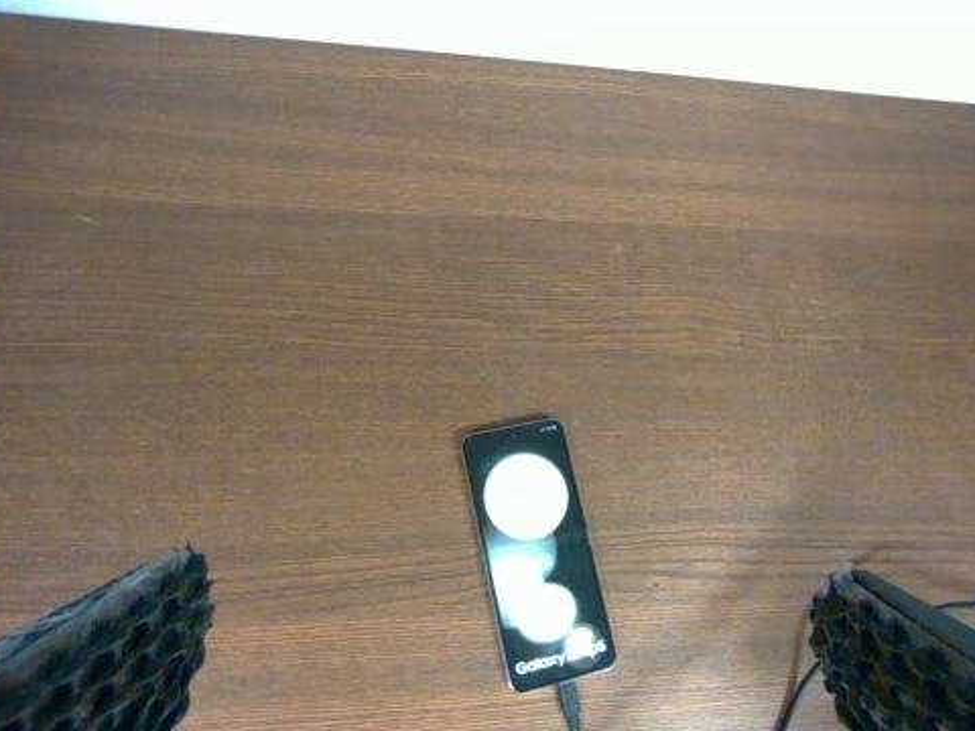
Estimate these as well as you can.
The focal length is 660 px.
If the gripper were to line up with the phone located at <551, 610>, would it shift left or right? Pretty sure it's right.
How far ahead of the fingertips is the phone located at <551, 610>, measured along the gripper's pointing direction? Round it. 0.24m more.
